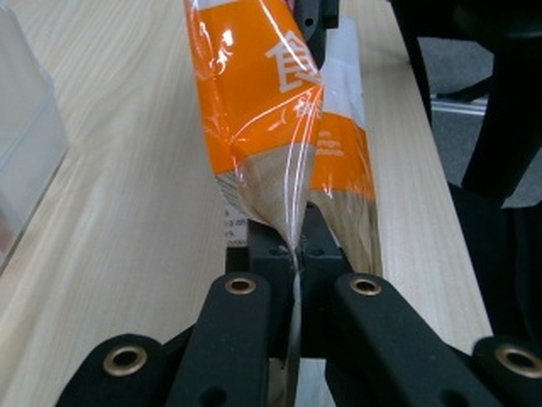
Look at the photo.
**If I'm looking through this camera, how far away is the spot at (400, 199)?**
24.7 centimeters

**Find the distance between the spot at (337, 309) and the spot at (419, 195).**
20.0 centimeters

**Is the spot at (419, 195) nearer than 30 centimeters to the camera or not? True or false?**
true

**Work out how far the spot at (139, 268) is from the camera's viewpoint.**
20.0 centimeters

